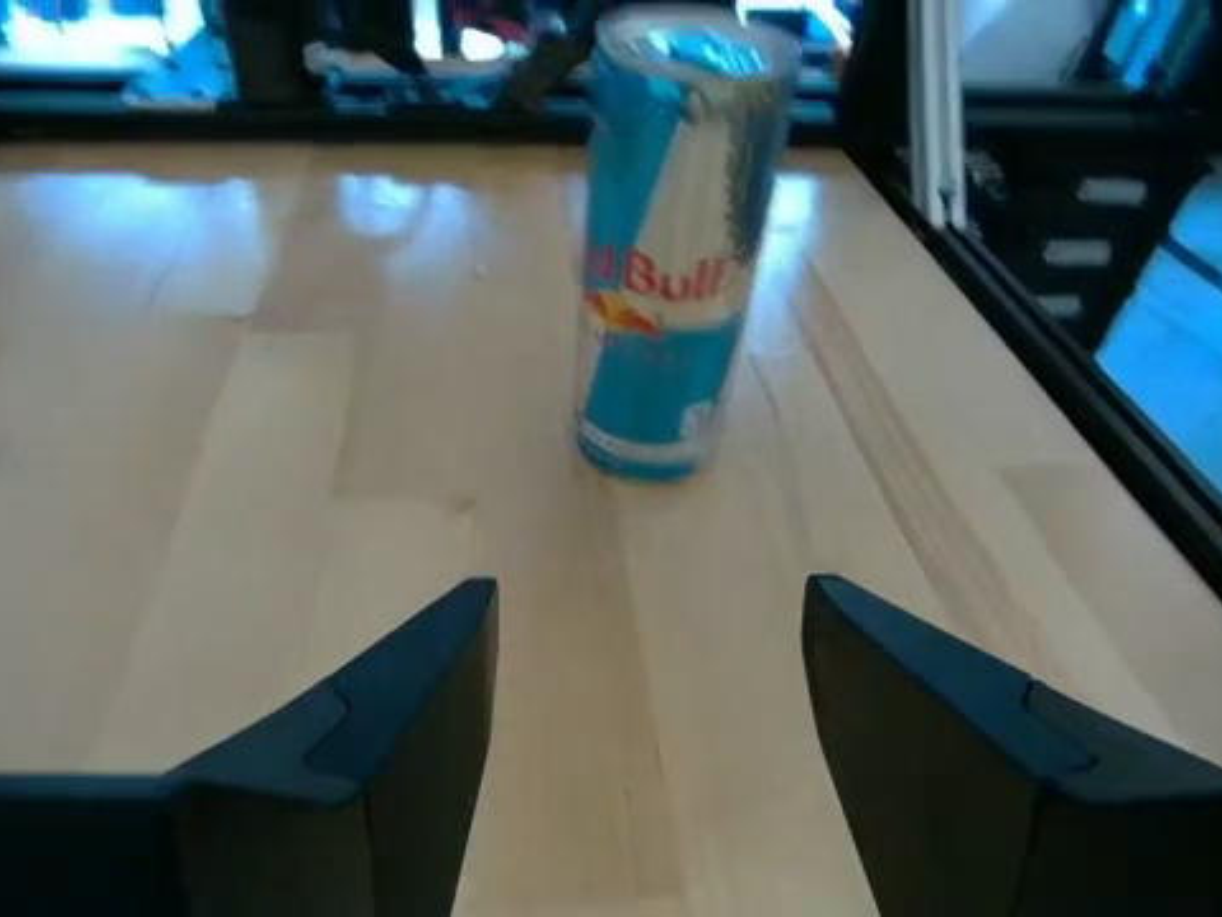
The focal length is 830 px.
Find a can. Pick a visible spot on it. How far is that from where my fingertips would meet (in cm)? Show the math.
Where the fingertips would meet: at (641, 611), depth ≈ 11.0 cm
Can: at (696, 72), depth ≈ 19.9 cm
Ahead = object depth - fingertip depth = 19.9 - 11.0 = 8.9 cm
Right of the fingertips ≈ 2.2 cm
Down from the fingertips ≈ -11.4 cm
Distance = √(ahead² + right² + down²) = √(8.9² + 2.2² + (-11.4)²) = 14.6 cm
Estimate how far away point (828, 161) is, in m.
0.502
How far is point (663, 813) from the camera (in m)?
0.197
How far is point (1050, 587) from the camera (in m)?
0.257
